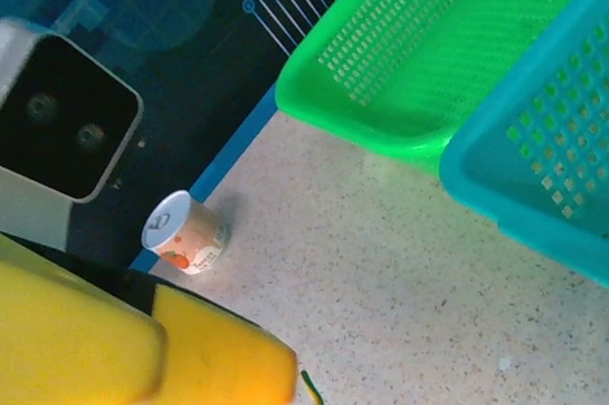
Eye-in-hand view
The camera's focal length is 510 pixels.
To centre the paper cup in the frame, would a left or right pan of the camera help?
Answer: left
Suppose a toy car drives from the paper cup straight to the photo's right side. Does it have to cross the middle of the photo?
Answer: yes
